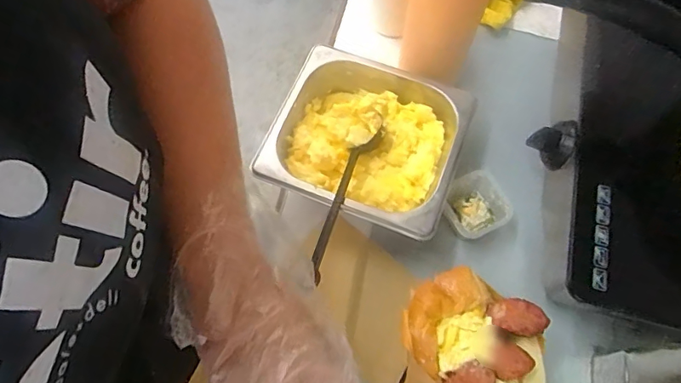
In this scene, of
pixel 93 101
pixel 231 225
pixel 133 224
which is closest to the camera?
pixel 93 101

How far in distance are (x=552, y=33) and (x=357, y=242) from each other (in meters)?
0.346

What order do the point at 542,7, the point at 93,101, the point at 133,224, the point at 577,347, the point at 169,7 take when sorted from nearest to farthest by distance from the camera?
the point at 93,101 → the point at 133,224 → the point at 169,7 → the point at 577,347 → the point at 542,7

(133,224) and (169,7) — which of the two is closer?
(133,224)

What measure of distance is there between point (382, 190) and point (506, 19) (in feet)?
0.907

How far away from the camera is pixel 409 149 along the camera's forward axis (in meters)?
0.464

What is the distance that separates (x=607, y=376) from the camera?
416 mm

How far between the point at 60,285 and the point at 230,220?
13.5 centimetres

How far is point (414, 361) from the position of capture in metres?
0.340

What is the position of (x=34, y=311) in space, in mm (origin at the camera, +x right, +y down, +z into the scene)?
(-94, 37, 146)

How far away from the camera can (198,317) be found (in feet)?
0.947

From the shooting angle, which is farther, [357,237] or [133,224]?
[357,237]

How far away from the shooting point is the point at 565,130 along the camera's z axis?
0.448m

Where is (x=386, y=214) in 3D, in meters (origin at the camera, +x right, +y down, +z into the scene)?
(0.040, 0.020, 0.414)

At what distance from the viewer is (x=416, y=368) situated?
33.9 centimetres

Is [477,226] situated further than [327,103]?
No

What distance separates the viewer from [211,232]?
11.27 inches

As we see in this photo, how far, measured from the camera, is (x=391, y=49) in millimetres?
581

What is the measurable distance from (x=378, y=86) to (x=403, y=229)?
16.3 centimetres

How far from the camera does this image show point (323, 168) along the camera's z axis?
461 millimetres

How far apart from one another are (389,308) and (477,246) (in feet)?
0.355

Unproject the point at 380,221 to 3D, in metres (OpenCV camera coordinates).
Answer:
(0.034, 0.026, 0.414)

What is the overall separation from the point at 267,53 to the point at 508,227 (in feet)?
3.983
